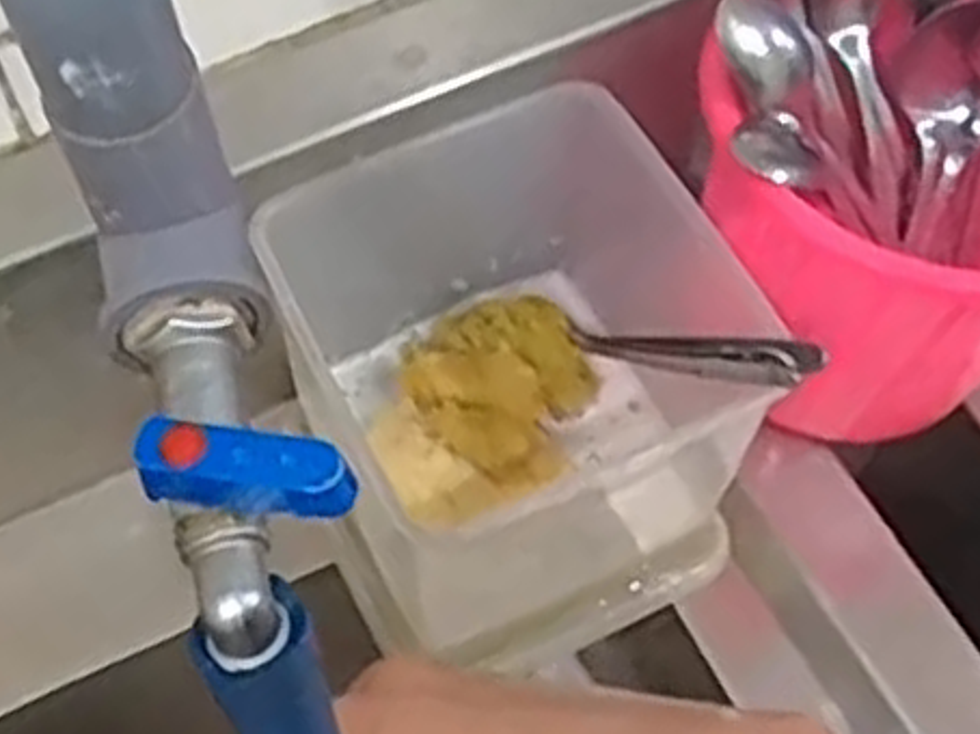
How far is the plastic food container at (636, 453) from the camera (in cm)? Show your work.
Edge pixels: (440, 128), (629, 624)
Real span: about 19.1 cm
Span in the image = sqrt((629 - 440)^2 + (624 - 128)^2) = 531 px
Focal length: about 1390 px
Distance from the camera = focal length * real span / span in the image = 1390 * 19.1 / 531 = 50.0 cm
